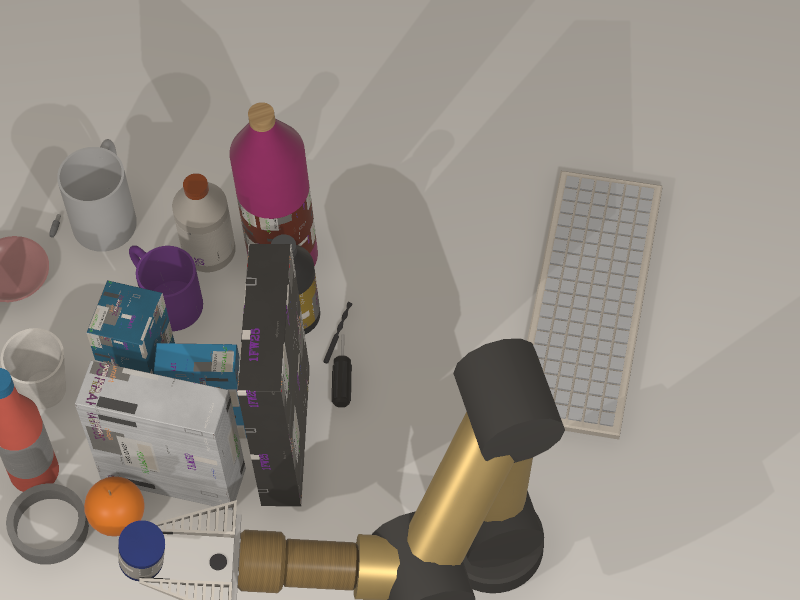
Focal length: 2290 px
Is it more than 5ft from the camera to the bottle @ (204,223)? (yes/no)
Answer:
Yes.
What is the distance between the camera and the box @ (162,433), in feet?
Answer:
About 8.4ft from the camera.
I'd like to know the distance between the spot at pixel (308,129) and the box @ (162,433). Measure in feet.
Answer:
Approximately 1.9ft.
